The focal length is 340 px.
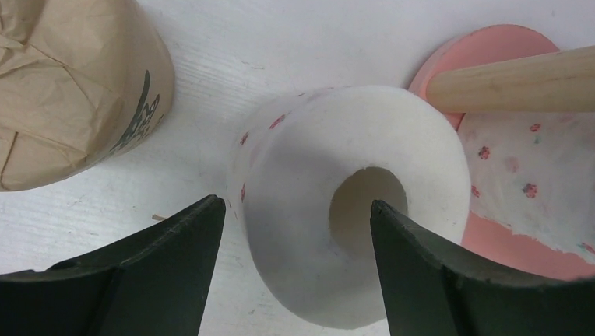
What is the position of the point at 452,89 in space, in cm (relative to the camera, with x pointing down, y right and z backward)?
(-5.1, 10.1, -21.6)

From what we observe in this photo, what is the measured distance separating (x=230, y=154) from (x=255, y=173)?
4.44 inches

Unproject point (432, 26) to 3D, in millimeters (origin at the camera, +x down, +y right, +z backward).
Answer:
(-113, 107, -263)

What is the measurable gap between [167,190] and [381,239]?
6.35 inches

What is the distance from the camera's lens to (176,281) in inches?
3.90

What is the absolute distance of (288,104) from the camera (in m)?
0.160

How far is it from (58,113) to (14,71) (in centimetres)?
1.6

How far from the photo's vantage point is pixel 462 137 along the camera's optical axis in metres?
0.243

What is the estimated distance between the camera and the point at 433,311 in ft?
0.243

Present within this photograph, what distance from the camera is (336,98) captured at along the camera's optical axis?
0.436 feet

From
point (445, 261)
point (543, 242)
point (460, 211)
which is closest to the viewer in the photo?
point (445, 261)

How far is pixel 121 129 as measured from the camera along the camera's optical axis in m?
0.133

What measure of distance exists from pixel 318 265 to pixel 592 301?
0.111m

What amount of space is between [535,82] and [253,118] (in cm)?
15.3

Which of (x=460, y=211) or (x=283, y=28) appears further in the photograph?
(x=283, y=28)

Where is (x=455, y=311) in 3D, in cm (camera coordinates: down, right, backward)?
(2.7, 3.0, -6.2)

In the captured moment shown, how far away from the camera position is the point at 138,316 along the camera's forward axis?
0.077 metres

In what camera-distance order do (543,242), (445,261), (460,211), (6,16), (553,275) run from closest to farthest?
1. (445,261)
2. (6,16)
3. (460,211)
4. (543,242)
5. (553,275)

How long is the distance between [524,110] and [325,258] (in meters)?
0.132

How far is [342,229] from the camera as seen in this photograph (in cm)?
14.5

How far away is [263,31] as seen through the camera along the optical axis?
0.756ft

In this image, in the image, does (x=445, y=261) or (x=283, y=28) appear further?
(x=283, y=28)

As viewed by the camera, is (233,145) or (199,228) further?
(233,145)
